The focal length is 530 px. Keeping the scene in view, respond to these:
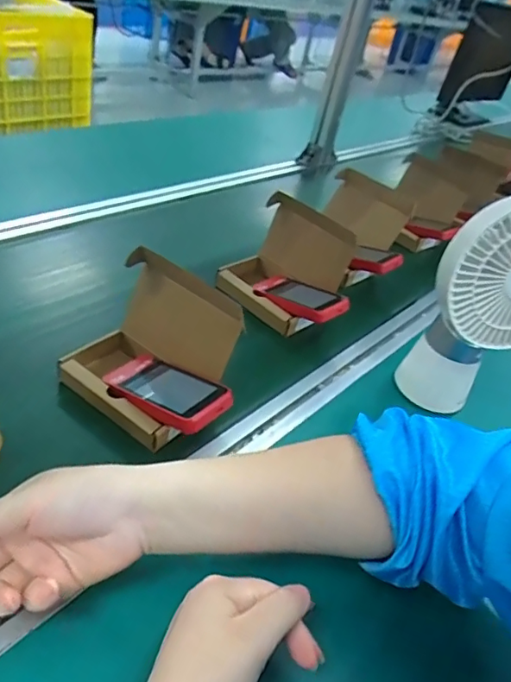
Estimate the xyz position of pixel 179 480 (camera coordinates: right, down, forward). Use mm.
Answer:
(-50, 91, 351)

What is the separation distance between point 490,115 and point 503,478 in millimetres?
2661

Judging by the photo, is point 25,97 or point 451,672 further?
point 25,97

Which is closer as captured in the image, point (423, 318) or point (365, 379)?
point (365, 379)

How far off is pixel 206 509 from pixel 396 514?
125 millimetres

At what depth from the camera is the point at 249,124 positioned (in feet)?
5.46

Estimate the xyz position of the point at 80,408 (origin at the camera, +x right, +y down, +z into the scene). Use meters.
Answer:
(-0.169, 0.066, 0.519)

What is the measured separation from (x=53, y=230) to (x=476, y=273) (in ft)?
1.84

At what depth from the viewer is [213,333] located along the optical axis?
52.9 centimetres

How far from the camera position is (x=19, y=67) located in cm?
233.7

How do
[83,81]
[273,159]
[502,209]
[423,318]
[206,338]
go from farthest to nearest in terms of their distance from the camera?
[83,81] → [273,159] → [423,318] → [206,338] → [502,209]

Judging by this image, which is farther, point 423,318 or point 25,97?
point 25,97

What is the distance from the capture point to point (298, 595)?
32.2 centimetres

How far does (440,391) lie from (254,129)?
1.33 m

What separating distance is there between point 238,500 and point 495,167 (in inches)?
44.12

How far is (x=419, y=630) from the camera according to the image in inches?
15.90

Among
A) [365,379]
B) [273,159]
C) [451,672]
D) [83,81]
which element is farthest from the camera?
[83,81]

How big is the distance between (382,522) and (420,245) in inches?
27.18

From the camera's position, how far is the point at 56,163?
46.44 inches

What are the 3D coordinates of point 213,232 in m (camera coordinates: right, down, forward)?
(-0.071, -0.184, 0.911)

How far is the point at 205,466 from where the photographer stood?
1.191ft

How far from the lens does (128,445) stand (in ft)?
1.64

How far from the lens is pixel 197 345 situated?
54.0 cm
